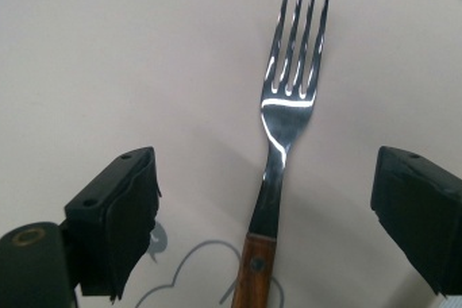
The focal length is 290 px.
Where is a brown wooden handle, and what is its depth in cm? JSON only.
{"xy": [257, 257], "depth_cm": 12.8}
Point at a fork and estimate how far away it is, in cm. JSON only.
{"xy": [288, 101], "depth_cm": 14.0}
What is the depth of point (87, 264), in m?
0.065
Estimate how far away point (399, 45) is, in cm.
13.9
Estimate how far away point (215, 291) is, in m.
0.134
